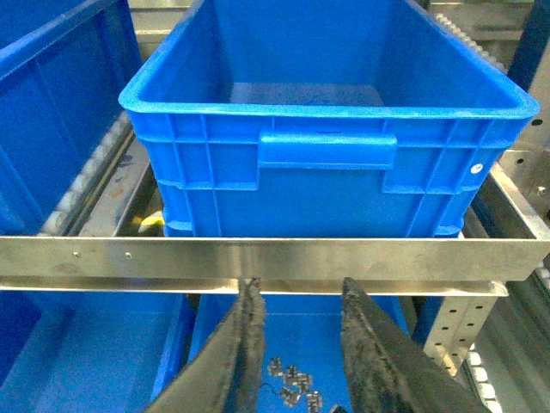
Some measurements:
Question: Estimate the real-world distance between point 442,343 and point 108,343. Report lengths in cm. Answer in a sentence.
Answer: Taking depth into account, point 442,343 and point 108,343 are 75.5 centimetres apart.

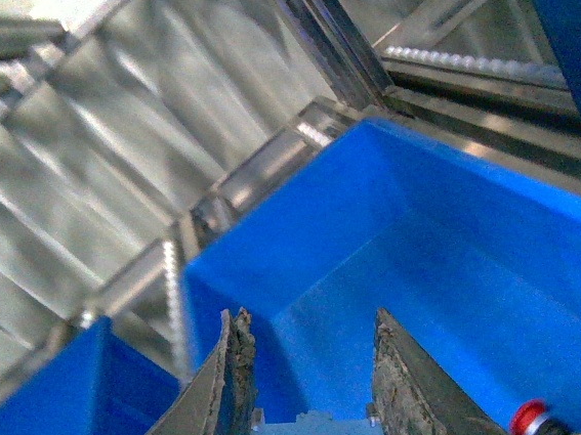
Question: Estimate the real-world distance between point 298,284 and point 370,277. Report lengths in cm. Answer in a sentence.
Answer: Taking depth into account, point 298,284 and point 370,277 are 11.4 centimetres apart.

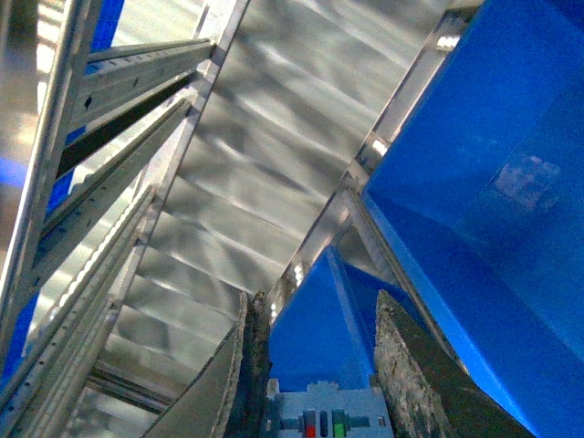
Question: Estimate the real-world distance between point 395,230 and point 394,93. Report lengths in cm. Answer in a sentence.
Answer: Taking depth into account, point 395,230 and point 394,93 are 83.6 centimetres apart.

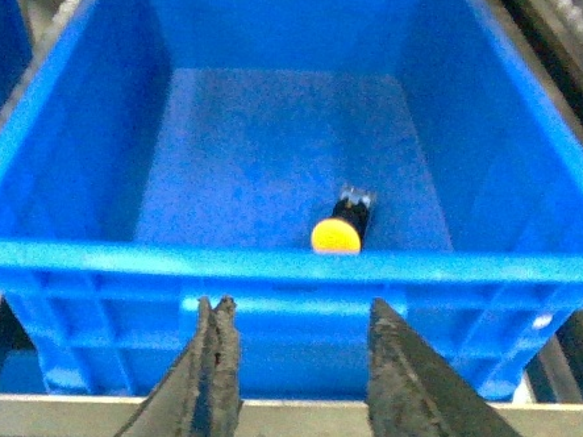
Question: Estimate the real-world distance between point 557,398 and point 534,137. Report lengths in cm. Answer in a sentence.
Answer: Taking depth into account, point 557,398 and point 534,137 are 19.9 centimetres apart.

